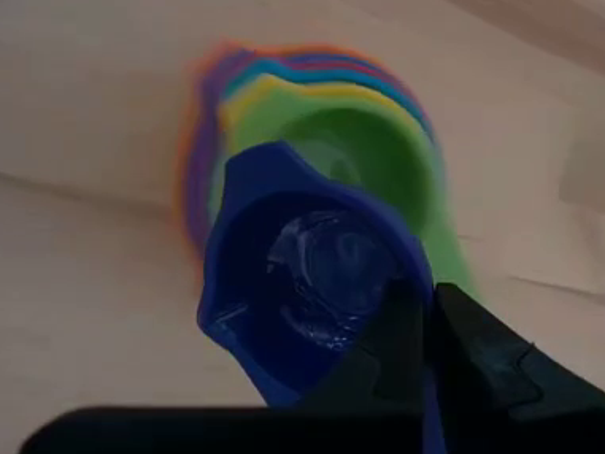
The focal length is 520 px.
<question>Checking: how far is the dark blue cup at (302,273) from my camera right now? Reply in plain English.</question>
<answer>The dark blue cup at (302,273) sits about 13.4 centimetres away.</answer>
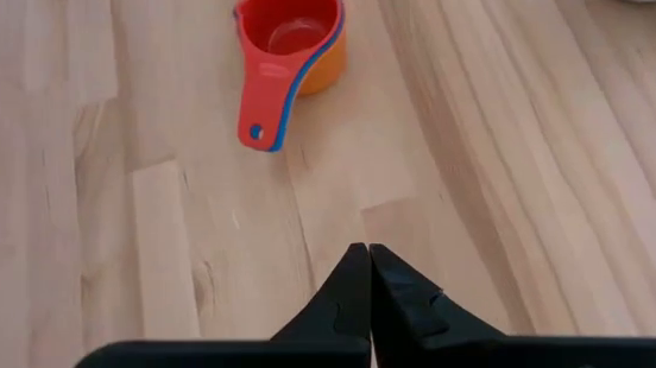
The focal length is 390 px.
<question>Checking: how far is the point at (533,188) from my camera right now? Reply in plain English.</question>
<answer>The point at (533,188) sits about 28.5 centimetres away.</answer>
